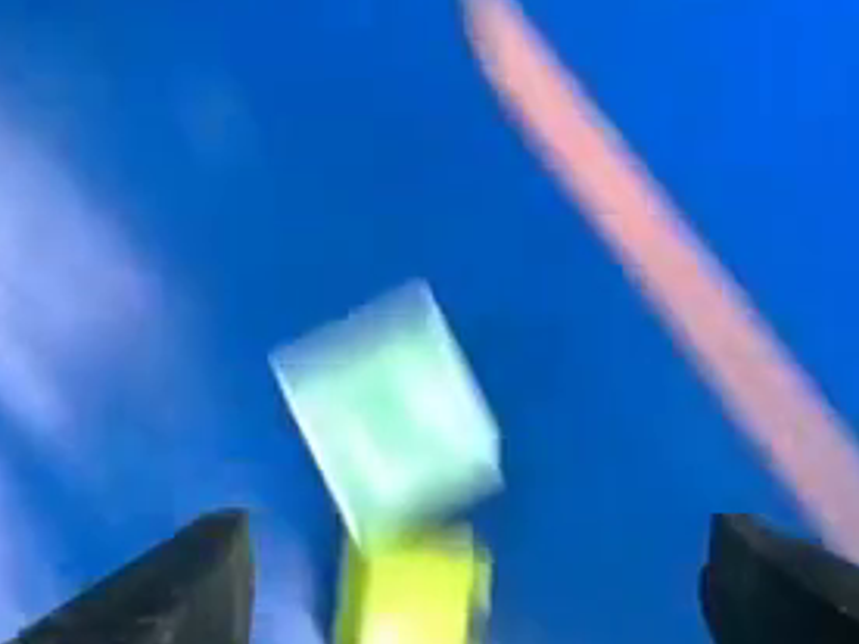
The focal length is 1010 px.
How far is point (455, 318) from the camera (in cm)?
22.1
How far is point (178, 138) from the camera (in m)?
0.212
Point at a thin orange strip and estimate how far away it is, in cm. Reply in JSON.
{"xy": [826, 471], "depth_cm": 23.3}
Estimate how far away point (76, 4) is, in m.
0.208
